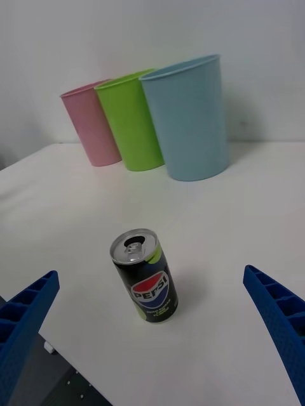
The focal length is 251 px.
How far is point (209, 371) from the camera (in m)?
0.232
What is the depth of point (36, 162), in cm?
101.9
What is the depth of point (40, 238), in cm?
51.2
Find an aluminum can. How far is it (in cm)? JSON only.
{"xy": [145, 277], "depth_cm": 24.7}
